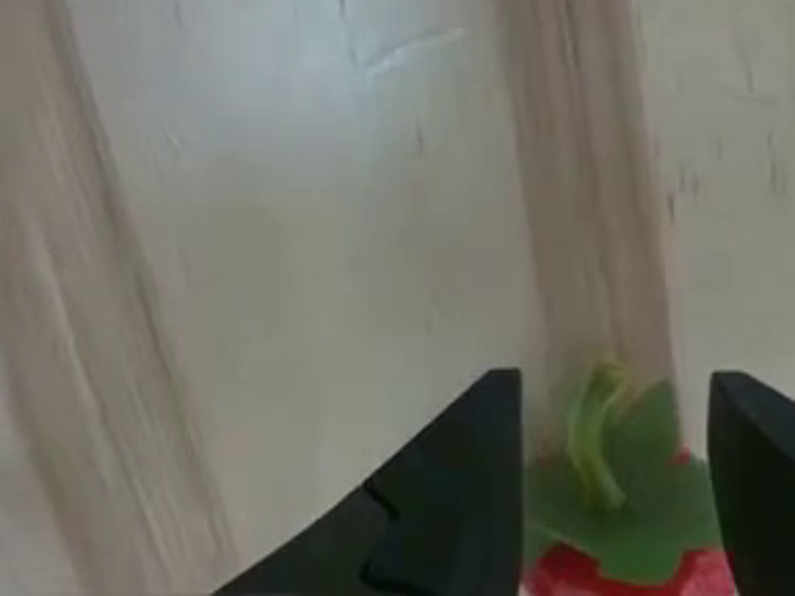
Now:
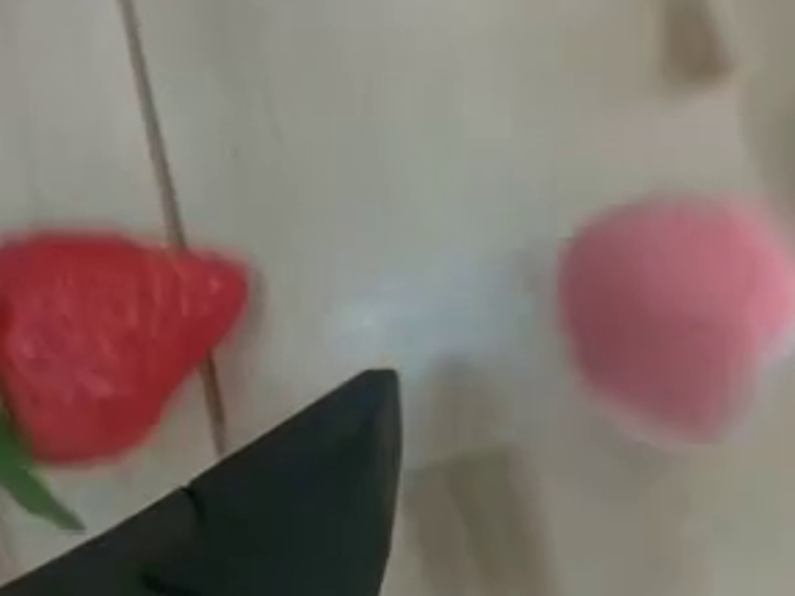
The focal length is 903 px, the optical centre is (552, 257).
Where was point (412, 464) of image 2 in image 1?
out of view
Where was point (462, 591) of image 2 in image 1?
out of view
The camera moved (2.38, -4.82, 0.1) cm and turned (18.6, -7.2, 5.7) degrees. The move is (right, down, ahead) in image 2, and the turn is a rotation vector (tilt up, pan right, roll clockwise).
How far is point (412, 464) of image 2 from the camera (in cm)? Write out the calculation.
Match in image 1: out of view, so can't triangulate
Depth by eye ≈ 13.1 cm
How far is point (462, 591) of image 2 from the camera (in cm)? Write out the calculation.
Match in image 1: out of view, so can't triangulate
Depth by eye ≈ 12.9 cm
